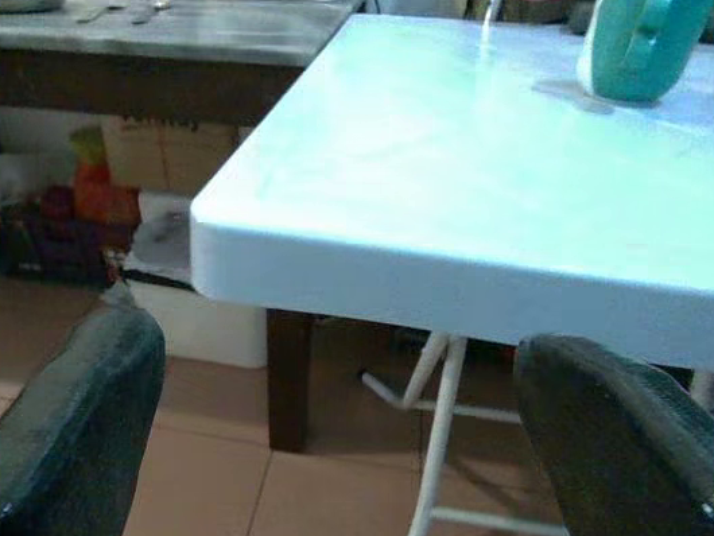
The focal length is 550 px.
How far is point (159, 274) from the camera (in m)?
1.091
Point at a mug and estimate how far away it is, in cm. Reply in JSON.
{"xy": [639, 39], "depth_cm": 40.6}
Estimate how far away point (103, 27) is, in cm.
67.9
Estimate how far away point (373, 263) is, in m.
0.241
